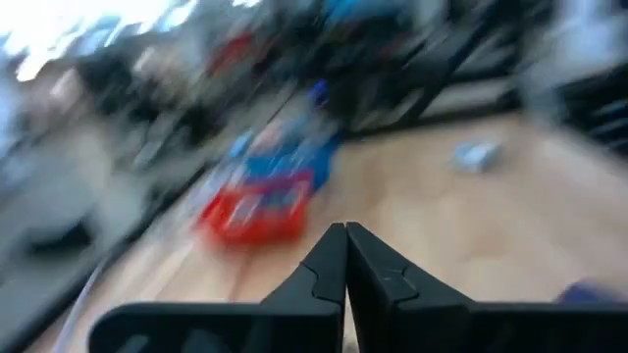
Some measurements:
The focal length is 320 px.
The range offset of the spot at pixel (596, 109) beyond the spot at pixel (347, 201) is 13.9 centimetres.
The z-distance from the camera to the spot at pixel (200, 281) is 39.6 centimetres.
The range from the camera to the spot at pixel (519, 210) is 38.2 centimetres.
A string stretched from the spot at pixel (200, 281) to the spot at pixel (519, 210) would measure 40.2 centimetres.
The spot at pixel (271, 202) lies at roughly 49.1 centimetres from the camera.
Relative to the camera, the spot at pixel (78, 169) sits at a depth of 363.1 centimetres.
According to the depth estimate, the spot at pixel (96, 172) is 365.6 centimetres from the camera.
